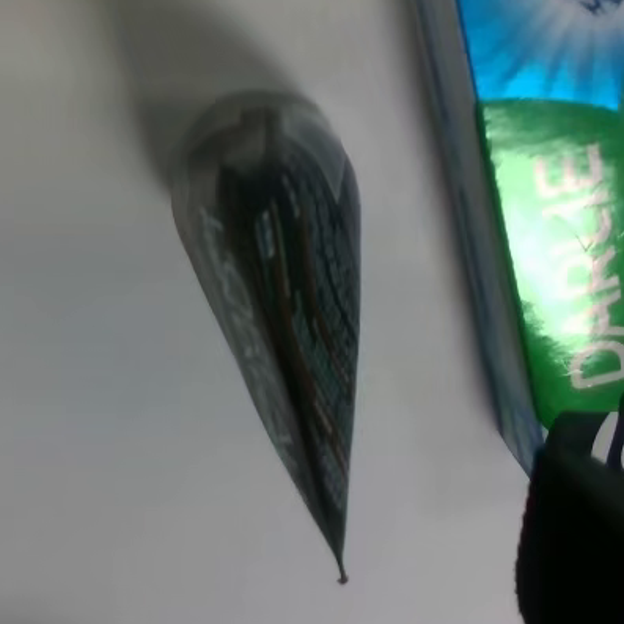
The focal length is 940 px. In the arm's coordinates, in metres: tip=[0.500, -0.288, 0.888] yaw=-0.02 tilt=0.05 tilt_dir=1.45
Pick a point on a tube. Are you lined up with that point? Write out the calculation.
Tube: pixel (286, 297)
Going straight down, the gripper lands at: (236, 364)
Offset right in the image ≈ 0.009 m
Offset up in the image ≈ 0.013 m
Image right, in the arm's axes = (cos(yaw), sin(yaw)) = (cos(-0.02), sin(-0.02)) = (1.000, -0.020)
Image up, in the arm's axes = (-sin(yaw), cos(yaw)) = (0.020, 1.000)
Move = offset right × image right + offset up × image up = 0.009 × (1.000, -0.020) + 0.013 × (0.020, 1.000) = (0.009, 0.013) m
New position = tip + move = (0.500, -0.288) + (0.009, 0.013) = (0.509, -0.275) m
Length of the move = √(0.009² + 0.013²) = 0.016 m
Lined up (within 0.02 m)? 0.016 < 0.02, so yes
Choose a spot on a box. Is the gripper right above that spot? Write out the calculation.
Box: pixel (561, 139)
Going straight down, the gripper lands at: (236, 364)
Offset right in the image ≈ 0.078 m
Offset up in the image ≈ 0.026 m
Image right, in the arm's axes = (cos(yaw), sin(yaw)) = (cos(-0.02), sin(-0.02)) = (1.000, -0.020)
Image up, in the arm's axes = (-sin(yaw), cos(yaw)) = (0.020, 1.000)
Move = offset right × image right + offset up × image up = 0.078 × (1.000, -0.020) + 0.026 × (0.020, 1.000) = (0.079, 0.024) m
New position = tip + move = (0.500, -0.288) + (0.079, 0.024) = (0.579, -0.264) m
Length of the move = √(0.079² + 0.024²) = 0.083 m
Lined up (within 0.02 m)? 0.083 ≥ 0.02, so no
